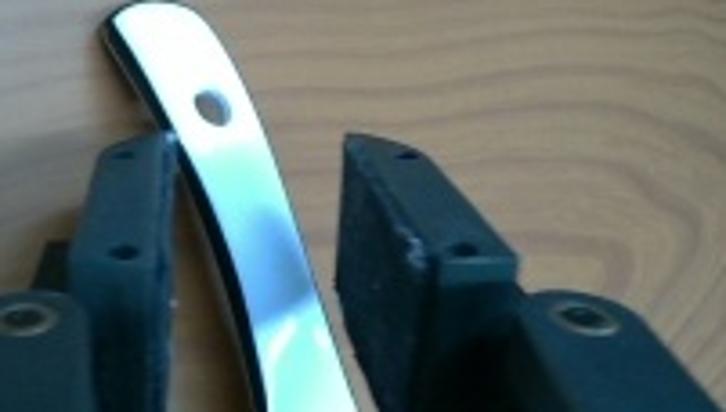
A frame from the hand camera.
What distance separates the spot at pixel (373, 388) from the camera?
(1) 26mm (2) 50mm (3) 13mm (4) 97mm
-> 4
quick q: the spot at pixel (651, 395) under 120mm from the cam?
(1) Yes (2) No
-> 1
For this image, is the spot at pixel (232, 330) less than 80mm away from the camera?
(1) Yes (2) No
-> 2
